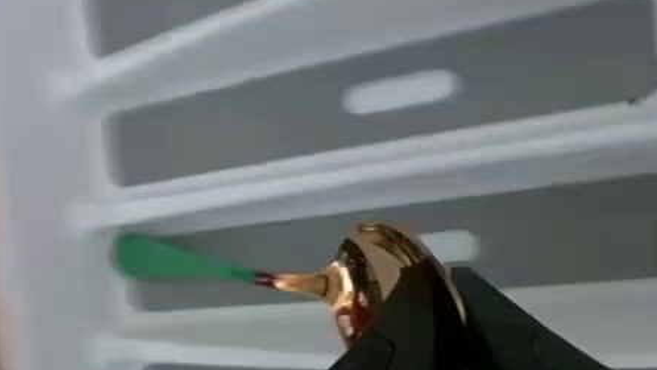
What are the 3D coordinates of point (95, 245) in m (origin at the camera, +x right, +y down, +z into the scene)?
(-0.102, 0.027, 0.225)

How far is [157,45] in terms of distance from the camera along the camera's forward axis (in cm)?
21.7

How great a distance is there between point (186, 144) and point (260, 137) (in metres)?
0.035

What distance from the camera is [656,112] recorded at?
0.465 feet

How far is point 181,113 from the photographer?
0.211 metres

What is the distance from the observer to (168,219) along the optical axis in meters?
0.213

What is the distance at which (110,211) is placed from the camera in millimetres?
221

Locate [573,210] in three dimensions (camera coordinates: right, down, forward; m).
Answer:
(0.082, 0.008, 0.152)

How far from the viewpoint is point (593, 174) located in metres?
0.149

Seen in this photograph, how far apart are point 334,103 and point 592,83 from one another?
9.1cm

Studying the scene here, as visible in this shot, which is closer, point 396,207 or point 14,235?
point 396,207

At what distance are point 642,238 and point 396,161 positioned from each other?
86mm

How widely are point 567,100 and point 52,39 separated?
217 mm

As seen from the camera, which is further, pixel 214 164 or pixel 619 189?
pixel 214 164

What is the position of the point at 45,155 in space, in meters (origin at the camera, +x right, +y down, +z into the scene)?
(-0.120, -0.012, 0.221)

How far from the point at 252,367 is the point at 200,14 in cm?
14.7

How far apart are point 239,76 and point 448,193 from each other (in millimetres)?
96

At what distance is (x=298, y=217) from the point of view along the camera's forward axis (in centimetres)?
19.1

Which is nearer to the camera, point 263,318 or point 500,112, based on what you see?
point 500,112

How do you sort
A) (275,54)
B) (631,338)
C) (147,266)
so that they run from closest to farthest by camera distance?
(631,338)
(275,54)
(147,266)

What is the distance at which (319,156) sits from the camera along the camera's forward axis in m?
0.186

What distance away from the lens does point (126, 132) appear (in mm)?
223

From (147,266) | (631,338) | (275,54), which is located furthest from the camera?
(147,266)
